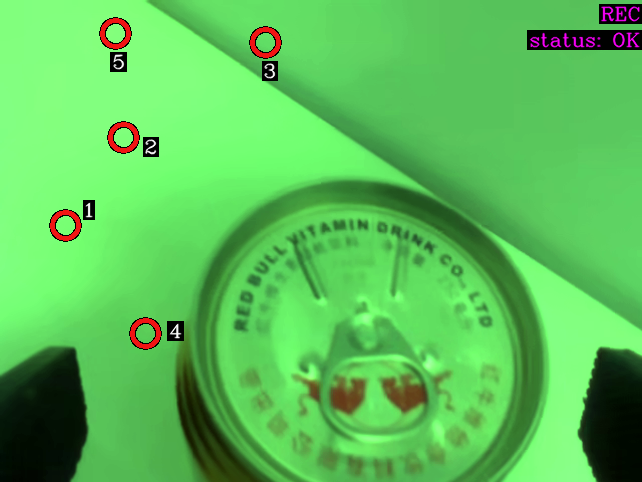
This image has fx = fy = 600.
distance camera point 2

Approx. 0.227 metres.

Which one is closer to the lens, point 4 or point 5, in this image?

Point 4.

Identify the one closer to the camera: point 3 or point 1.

Point 1.

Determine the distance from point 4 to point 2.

Approx. 0.079 metres.

